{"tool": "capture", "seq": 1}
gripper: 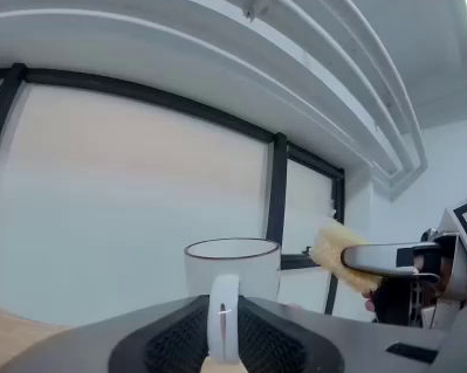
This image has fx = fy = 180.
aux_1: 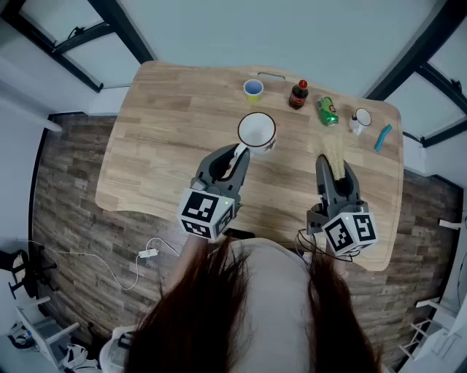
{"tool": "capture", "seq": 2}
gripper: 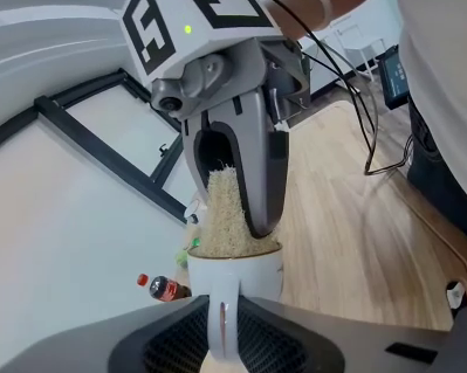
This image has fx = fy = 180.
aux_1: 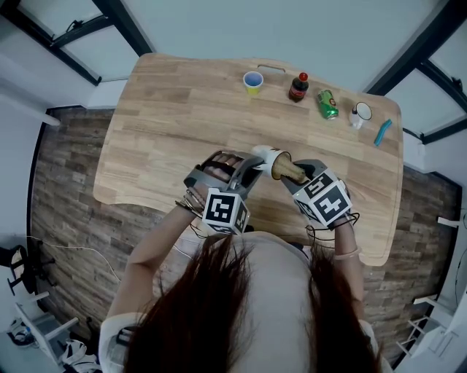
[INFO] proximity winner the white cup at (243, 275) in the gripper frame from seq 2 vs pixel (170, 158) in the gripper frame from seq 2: The white cup at (243, 275) in the gripper frame from seq 2.
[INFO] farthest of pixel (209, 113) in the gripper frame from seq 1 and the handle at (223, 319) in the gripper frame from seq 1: Pixel (209, 113) in the gripper frame from seq 1.
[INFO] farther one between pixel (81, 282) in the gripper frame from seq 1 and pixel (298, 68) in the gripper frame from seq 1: Pixel (298, 68) in the gripper frame from seq 1.
